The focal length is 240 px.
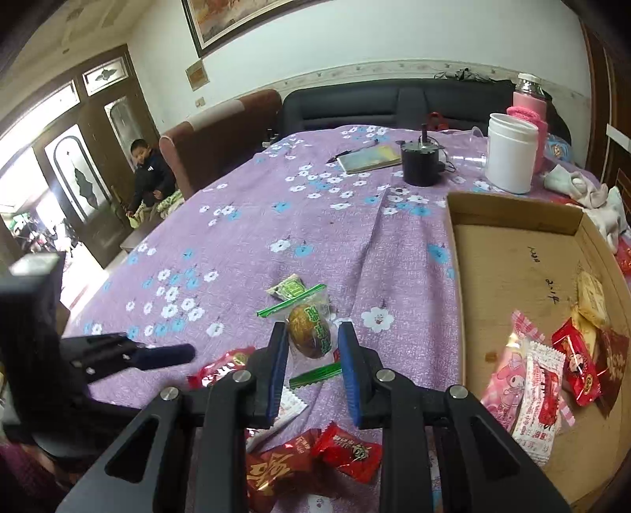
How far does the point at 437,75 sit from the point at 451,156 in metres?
1.254

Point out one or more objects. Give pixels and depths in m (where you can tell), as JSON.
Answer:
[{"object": "cloth", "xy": [245, 236], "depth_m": 0.324}, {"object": "box", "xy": [512, 220], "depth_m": 0.200}, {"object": "clear-wrapped snack", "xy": [310, 329]}]

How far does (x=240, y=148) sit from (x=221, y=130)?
0.638ft

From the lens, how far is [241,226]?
344mm

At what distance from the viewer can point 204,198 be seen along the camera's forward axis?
0.451 m

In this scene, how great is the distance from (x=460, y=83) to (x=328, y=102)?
82.1 cm

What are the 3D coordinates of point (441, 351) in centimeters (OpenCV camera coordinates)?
(9.4, 6.2, 15.2)

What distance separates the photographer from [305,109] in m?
1.369

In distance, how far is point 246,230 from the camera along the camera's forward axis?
1.092 ft

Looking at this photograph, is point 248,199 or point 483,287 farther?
point 248,199

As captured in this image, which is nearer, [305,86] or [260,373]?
[260,373]

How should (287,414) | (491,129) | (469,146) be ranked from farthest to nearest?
(469,146) > (491,129) > (287,414)

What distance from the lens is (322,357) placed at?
11.5 cm

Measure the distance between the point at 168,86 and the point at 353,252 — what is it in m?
3.164

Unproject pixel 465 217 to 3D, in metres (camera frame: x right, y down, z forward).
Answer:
(0.165, -0.053, 0.223)

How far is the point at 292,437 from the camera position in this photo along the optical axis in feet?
0.444

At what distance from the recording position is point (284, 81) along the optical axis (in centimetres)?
147.7

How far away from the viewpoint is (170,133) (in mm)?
1029
